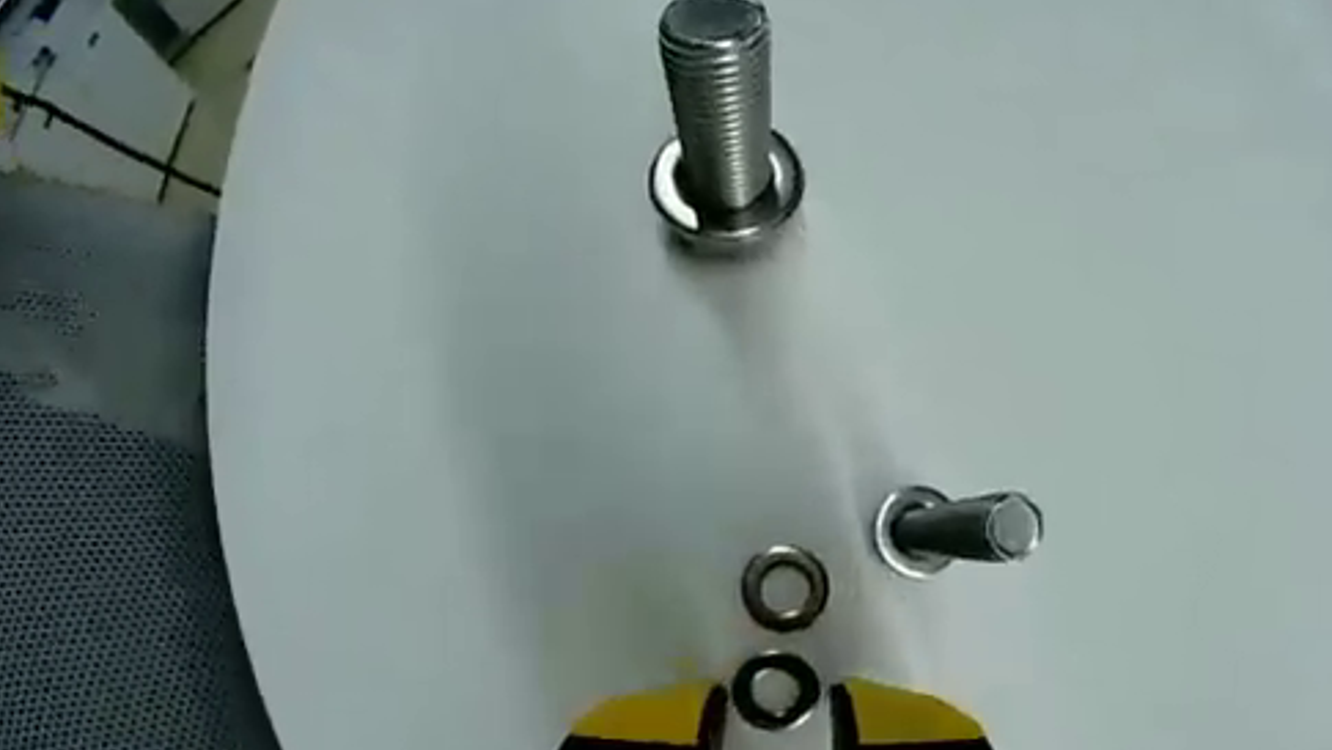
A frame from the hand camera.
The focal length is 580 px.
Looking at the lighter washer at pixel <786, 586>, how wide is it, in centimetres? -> 2.0 cm
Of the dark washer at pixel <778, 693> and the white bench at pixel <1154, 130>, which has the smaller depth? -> the dark washer
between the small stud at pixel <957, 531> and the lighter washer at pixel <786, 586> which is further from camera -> the lighter washer
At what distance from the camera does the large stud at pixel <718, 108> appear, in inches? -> 3.7 in
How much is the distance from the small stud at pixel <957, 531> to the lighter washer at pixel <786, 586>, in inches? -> 2.1 in
